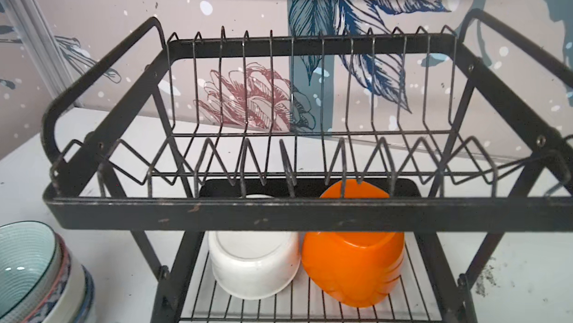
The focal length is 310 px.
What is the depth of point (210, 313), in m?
0.35
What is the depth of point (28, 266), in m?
0.31
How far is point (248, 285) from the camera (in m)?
0.32
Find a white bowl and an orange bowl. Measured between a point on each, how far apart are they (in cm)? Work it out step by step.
White bowl: pixel (251, 267), depth ≈ 31.1 cm
Orange bowl: pixel (353, 258), depth ≈ 29.9 cm
Gap across the image ≈ 9.9 cm
Depth gap = 31.1 - 29.9 = 1.2 cm
Straight-line distance = √(gap across the image² + depth gap²) = √(9.9² + 1.2²) = 10.0 cm
